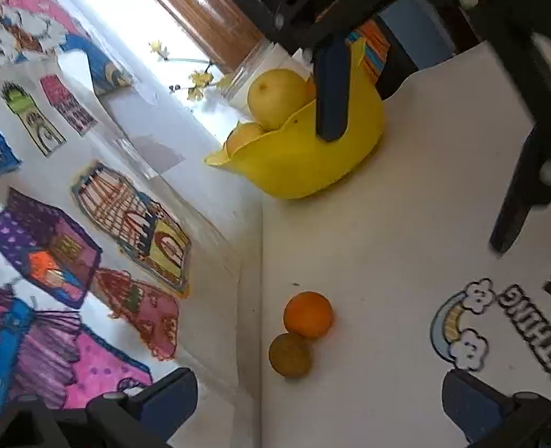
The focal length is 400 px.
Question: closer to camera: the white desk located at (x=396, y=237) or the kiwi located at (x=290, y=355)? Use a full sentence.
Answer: Of the white desk located at (x=396, y=237) and the kiwi located at (x=290, y=355), the camera is closer to the kiwi.

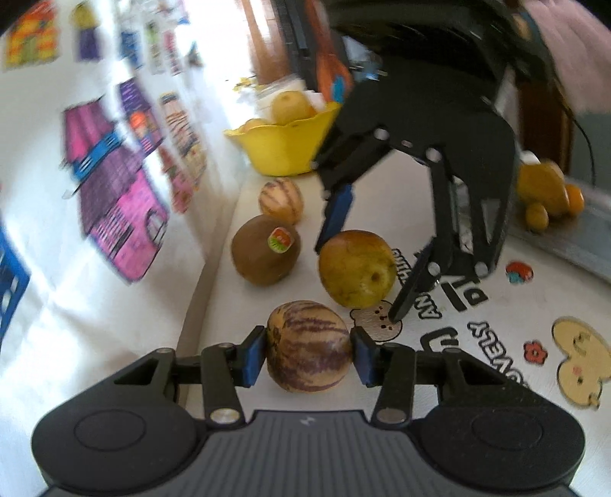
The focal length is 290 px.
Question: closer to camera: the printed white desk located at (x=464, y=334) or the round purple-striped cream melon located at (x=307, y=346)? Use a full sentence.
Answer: Of the printed white desk located at (x=464, y=334) and the round purple-striped cream melon located at (x=307, y=346), the camera is closer to the round purple-striped cream melon.

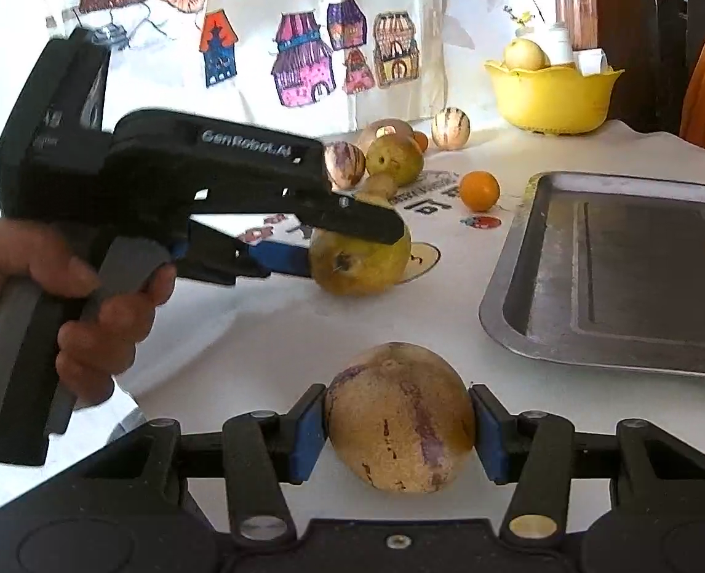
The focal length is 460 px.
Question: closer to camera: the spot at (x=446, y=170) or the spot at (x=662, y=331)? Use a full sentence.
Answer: Of the spot at (x=446, y=170) and the spot at (x=662, y=331), the camera is closer to the spot at (x=662, y=331).

